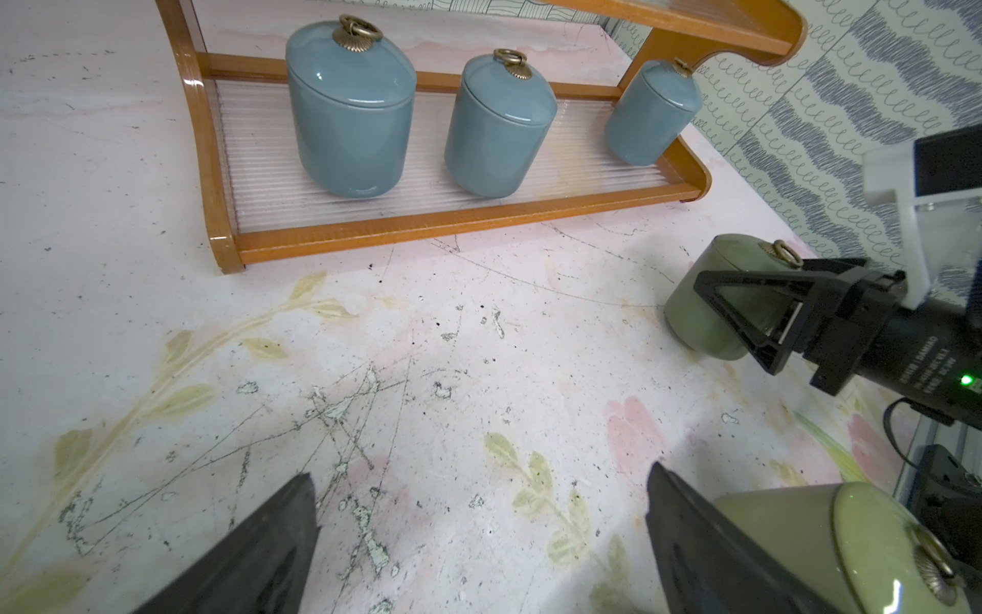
Q1. Sideways, where's the green canister near [734, 252] compared to the fingertips?
1) left 19.4cm
2) right 19.4cm
A1. 2

Q2. how far do the fingers have to go forward to get to the green canister near [734, 252]
1) 19.0cm
2) 37.7cm
3) 74.6cm
A2. 1

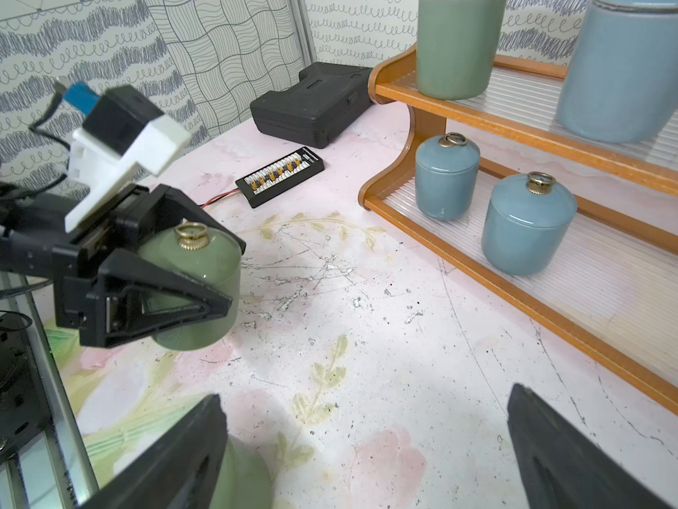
Q3. Sideways, where's the glossy sage-green canister near [460, 8] compared to the fingertips?
1) left 7.9cm
2) right 7.9cm
A3. 2

Q4. how far do the fingers have to go forward to get to the glossy sage-green canister near [460, 8]
1) 127.0cm
2) 42.2cm
3) 24.3cm
4) 73.2cm
A4. 3

